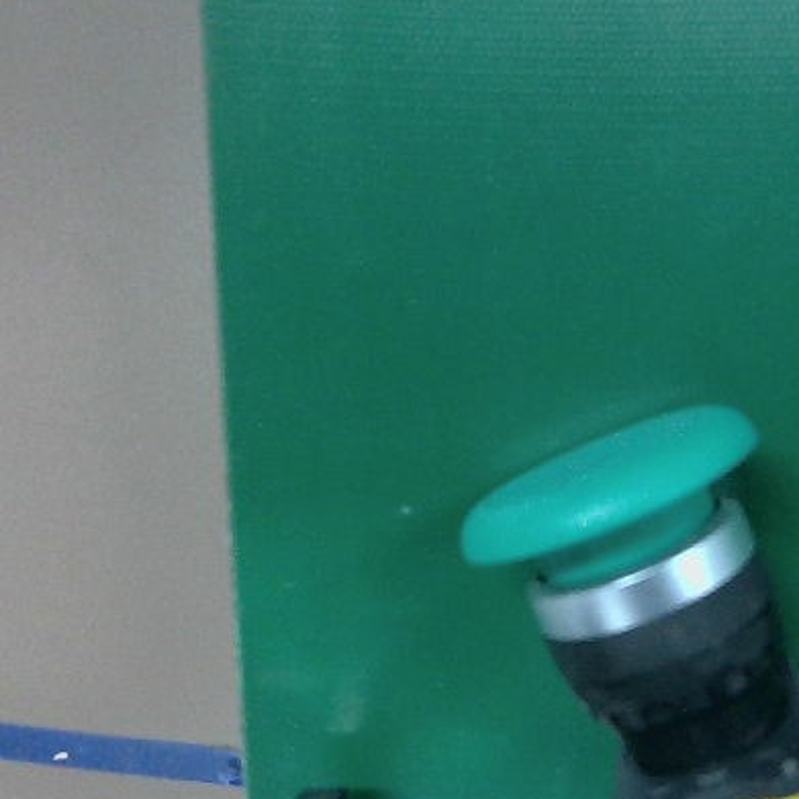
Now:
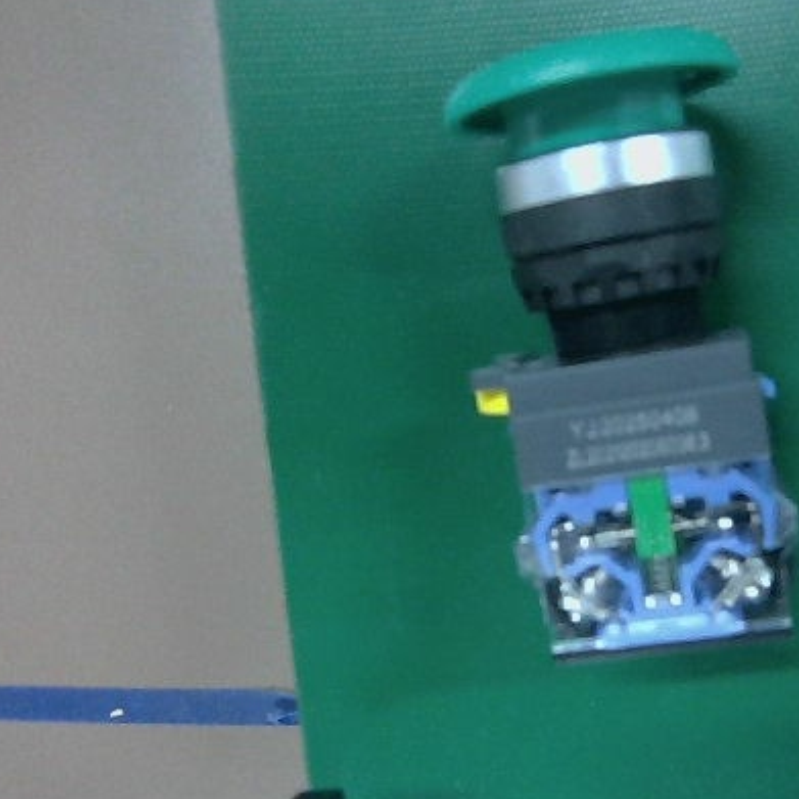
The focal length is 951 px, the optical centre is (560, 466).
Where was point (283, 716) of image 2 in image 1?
[234, 777]
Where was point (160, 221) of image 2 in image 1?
[141, 256]
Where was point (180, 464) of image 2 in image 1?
[145, 510]
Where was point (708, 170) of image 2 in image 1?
moved
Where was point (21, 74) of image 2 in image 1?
[3, 86]
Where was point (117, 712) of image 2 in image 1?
[62, 754]
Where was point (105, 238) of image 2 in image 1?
[81, 267]
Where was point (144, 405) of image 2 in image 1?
[111, 445]
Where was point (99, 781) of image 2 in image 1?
out of view
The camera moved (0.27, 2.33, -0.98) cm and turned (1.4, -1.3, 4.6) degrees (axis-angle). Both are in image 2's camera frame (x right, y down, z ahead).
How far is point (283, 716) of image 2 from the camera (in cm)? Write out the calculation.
In image 1: (234, 777)
Lens distortion: small
Without the rotation = (234, 777) rotated by (-1.4, 1.3, -4.6) degrees = (282, 825)
Disparity in y = 825 − 716 = 109 px
Pixels from centre = 825 − 466 = 359 px
Depth = (focal length × move down − pixels from centre × move ahead) ÷ disparity = (951 × 2.33 − 359 × (-0.98)) ÷ 109 = (2215.83 − (-351.82)) ÷ 109 = 2567.65 ÷ 109 = 23.6 cm
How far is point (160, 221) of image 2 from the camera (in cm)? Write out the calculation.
In image 1: (141, 256)
Lens distortion: small
Without the rotation = (141, 256) rotated by (-1.4, 1.3, -4.6) degrees = (154, 315)
Disparity in y = 315 − 221 = 94 px
Pixels from centre = 315 − 466 = -151 px
Depth = (focal length × move down − pixels from centre × move ahead) ÷ disparity = (951 × 2.33 − (-151) × (-0.98)) ÷ 94 = (2215.83 − 147.98) ÷ 94 = 2067.85 ÷ 94 = 22.0 cm
